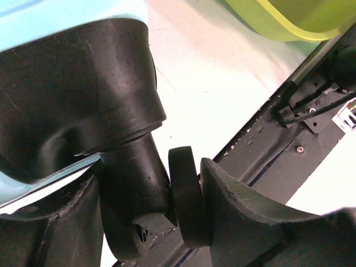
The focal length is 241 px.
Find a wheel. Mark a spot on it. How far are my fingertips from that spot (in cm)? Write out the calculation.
Where the fingertips would meet: at (159, 161), depth ≈ 14.9 cm
Wheel: at (187, 206), depth ≈ 11.6 cm
Forward = object depth − fingertip depth = 11.6 − 14.9 = -3.3 cm
Right of the fingertips ≈ 1.4 cm
Down from the fingertips ≈ 1.8 cm
Total distance = √(forward² + right² + down²) = √((-3.3)² + 1.4² + 1.8²) = 4.0 cm
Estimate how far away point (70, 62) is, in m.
0.098
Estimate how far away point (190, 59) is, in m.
0.322
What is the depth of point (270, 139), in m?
0.340
